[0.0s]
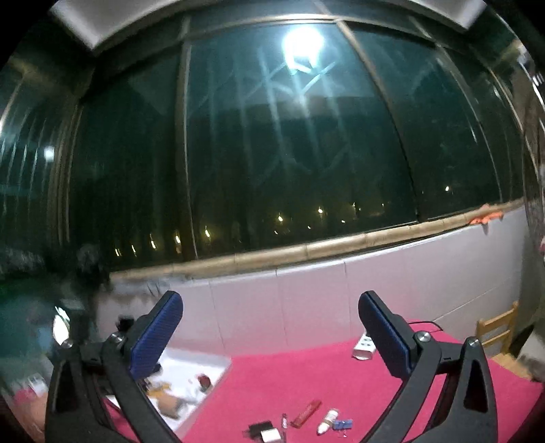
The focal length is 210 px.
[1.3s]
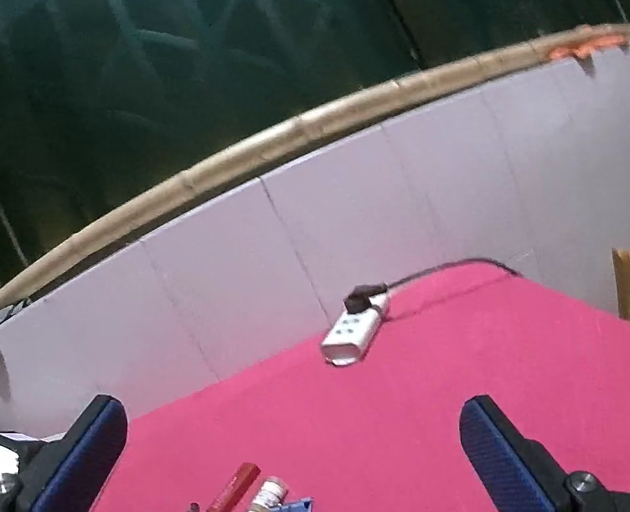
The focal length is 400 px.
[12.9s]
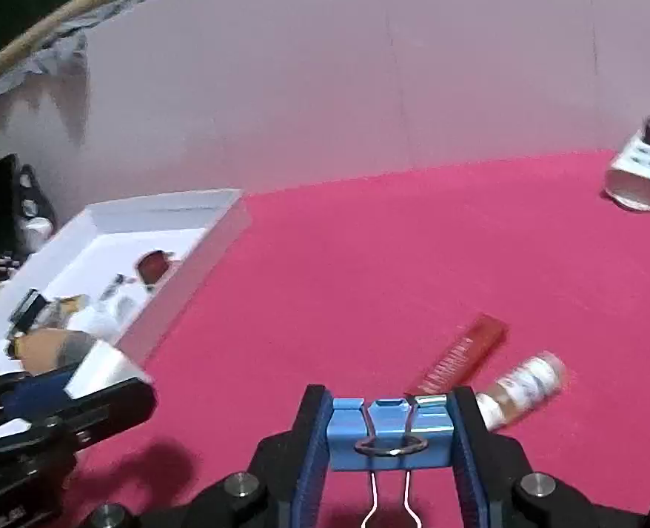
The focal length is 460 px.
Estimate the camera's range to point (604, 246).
Depth: 27.5 cm.
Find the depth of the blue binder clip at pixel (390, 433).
Depth: 10.3 cm.
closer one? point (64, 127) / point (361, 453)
Point (361, 453) is closest.
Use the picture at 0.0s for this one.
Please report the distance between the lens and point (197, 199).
Approximately 74.5 cm.
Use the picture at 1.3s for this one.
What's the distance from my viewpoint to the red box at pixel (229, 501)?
Close to 30.9 cm.
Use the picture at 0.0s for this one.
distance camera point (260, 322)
About 55.7 cm.
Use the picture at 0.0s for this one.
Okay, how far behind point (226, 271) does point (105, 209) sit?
12.1 cm, approximately.
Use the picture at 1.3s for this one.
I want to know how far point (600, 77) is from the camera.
Point (600, 77) sits about 61.1 cm away.
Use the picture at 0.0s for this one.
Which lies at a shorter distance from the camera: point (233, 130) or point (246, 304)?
point (246, 304)
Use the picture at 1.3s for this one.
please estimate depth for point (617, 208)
About 65.8 cm from the camera.
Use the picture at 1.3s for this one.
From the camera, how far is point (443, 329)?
Roughly 44.7 cm from the viewpoint.
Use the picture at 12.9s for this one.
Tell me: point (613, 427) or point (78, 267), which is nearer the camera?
Point (613, 427), it seems.
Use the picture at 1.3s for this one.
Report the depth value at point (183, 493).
Approximately 35.3 cm.
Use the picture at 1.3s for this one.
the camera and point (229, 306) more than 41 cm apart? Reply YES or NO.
YES.
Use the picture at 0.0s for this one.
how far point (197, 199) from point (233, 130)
Somewhere around 30.4 cm.
